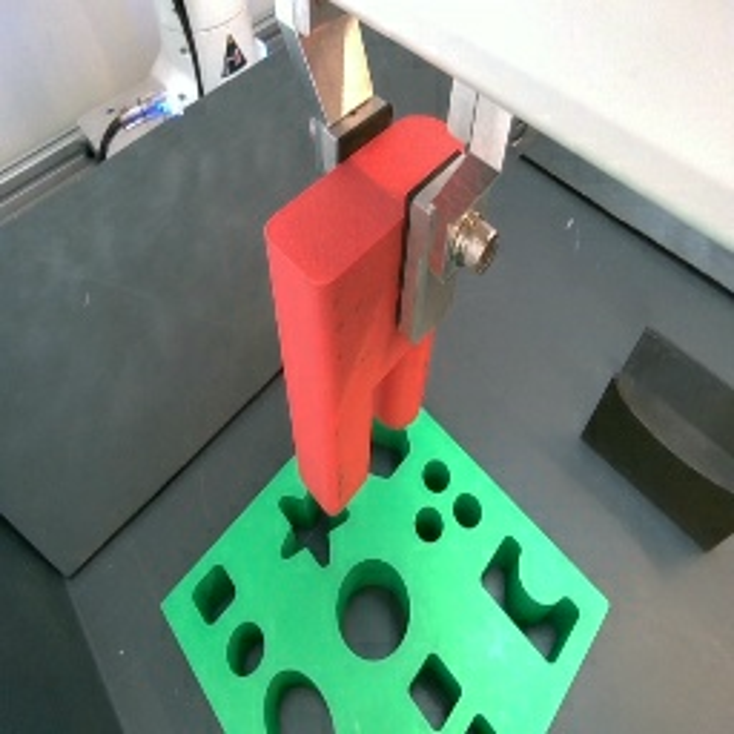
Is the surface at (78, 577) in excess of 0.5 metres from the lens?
No.
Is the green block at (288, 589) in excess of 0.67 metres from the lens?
No.
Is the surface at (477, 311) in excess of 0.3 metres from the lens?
Yes.
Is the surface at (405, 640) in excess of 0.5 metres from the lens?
No.
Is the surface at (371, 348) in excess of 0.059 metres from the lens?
Yes.
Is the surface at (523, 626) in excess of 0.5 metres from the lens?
No.
